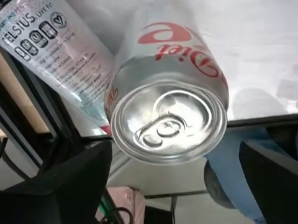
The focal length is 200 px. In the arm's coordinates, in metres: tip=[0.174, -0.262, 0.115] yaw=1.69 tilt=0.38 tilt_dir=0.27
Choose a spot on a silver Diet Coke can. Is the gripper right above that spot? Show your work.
Silver Diet Coke can: pixel (169, 112)
Spot straight below the gripper: (174, 149)
Offset right in the image ~ -0.004 m
Offset up in the image ~ 0.031 m
Image right, in the arm's axes = (cos(yaw), sin(yaw)) = (cos(1.69), sin(1.69)) = (-0.119, 0.993)
Image up, in the arm's axes = (-sin(yaw), cos(yaw)) = (-0.993, -0.119)
Move = offset right * image right + offset up * image up = -0.004 * (-0.119, 0.993) + 0.031 * (-0.993, -0.119) = (-0.030, -0.008) m
Goal = tip + move = (0.174, -0.262) + (-0.030, -0.008) = (0.144, -0.270) m
Distance to move = sqrt((-0.030)**2 + (-0.008)**2) = 0.031 m
Lined up (within 0.02 m)? 0.031 >= 0.02, so no
